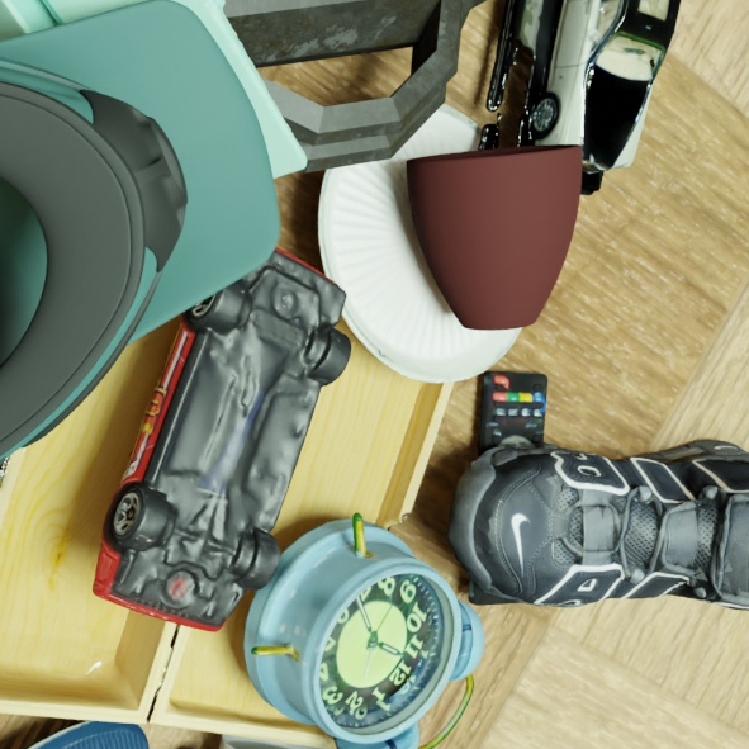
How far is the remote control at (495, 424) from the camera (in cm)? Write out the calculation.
Edges: (515, 371), (495, 602)
True size across the view ≈ 14.0 cm
Apparent size = √((515 − 495)² + (602 − 371)²) = 232 px
Focal length ≈ 1160 px
Distance from the camera = focal length × true size / apparent size = 1160 × 14.0 / 232 = 70.0 cm
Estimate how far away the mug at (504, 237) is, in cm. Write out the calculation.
Edges: (494, 148), (493, 330)
True size across the view ≈ 9.6 cm
Apparent size = √((494 − 493)² + (330 − 148)²) = 182 px
Distance from the camera = focal length × true size / apparent size = 1160 × 9.6 / 182 = 61.2 cm
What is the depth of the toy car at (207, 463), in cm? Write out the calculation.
Edges: (289, 255), (161, 618)
True size across the view ≈ 18.7 cm
Apparent size = √((289 − 161)² + (618 − 255)²) = 385 px
Distance from the camera = focal length × true size / apparent size = 1160 × 18.7 / 385 = 56.3 cm
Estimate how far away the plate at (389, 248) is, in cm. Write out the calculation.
Edges: (422, 125), (471, 378)
True size across the view ≈ 14.2 cm
Apparent size = √((471 − 422)² + (378 − 125)²) = 258 px
Distance from the camera = focal length × true size / apparent size = 1160 × 14.2 / 258 = 63.8 cm
